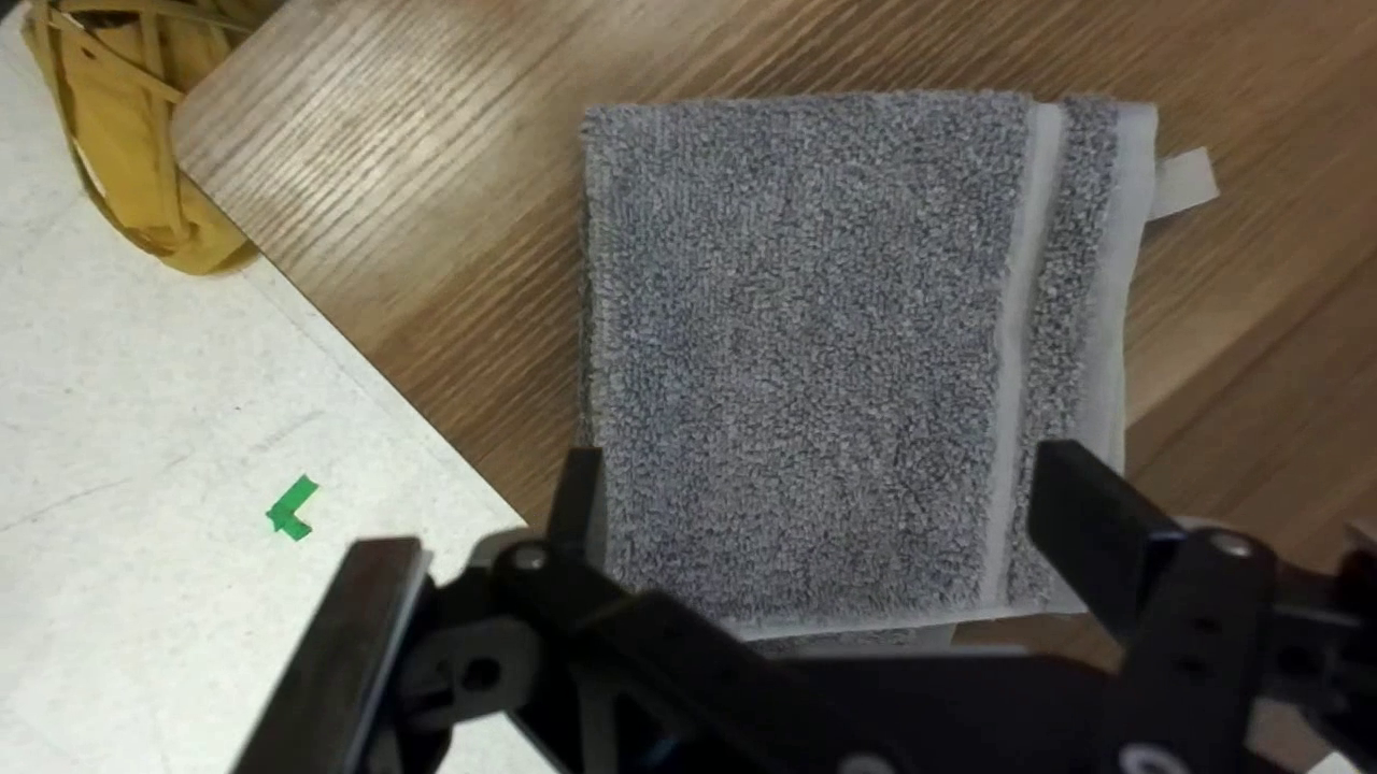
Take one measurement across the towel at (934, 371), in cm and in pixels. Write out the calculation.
True size ~ 17.7 cm
Edge pixels: (585, 368), (1124, 374)
Apparent size = sqrt((1124 - 585)**2 + (374 - 368)**2) = 539 px
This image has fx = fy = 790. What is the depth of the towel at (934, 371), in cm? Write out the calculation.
Distance = focal length * true size / apparent size = 790 * 17.7 / 539 = 25.9 cm
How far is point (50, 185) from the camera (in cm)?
86.8
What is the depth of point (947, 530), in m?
0.272
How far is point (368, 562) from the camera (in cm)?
10.9
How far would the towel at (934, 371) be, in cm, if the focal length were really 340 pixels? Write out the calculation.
Distance = focal length * true size / apparent size = 340 * 17.7 / 539 = 11.2 cm
